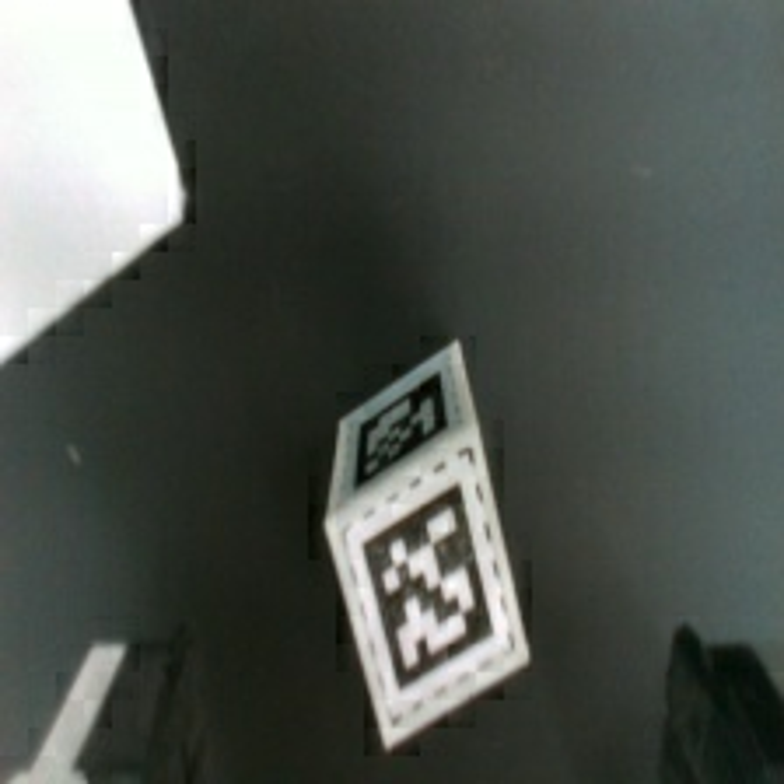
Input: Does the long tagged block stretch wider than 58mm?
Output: nope
